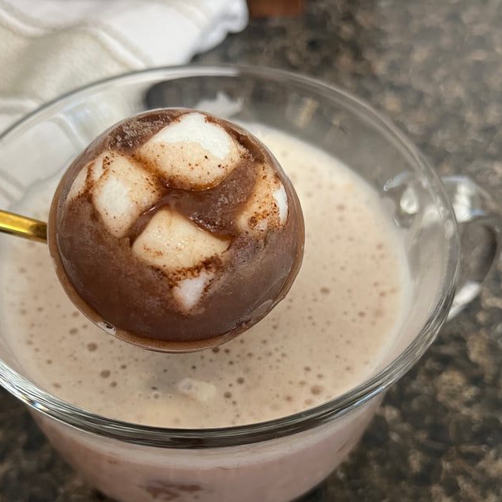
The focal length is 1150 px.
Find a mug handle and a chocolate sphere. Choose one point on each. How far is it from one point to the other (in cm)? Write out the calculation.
Mug handle: pixel (475, 236), depth: about 26.2 cm
Chocolate sphere: pixel (176, 230), depth: about 20.7 cm
Difference across the image: about 6.7 cm
Depth difference = 26.2 - 20.7 = 5.5 cm
Distance = sqrt(difference across the image^2 + depth difference^2) = sqrt(6.7^2 + 5.5^2) = 8.7 cm
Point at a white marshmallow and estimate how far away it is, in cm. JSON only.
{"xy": [192, 152], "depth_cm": 21.0}
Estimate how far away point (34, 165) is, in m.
0.269
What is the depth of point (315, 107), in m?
0.276
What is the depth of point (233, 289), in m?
0.212
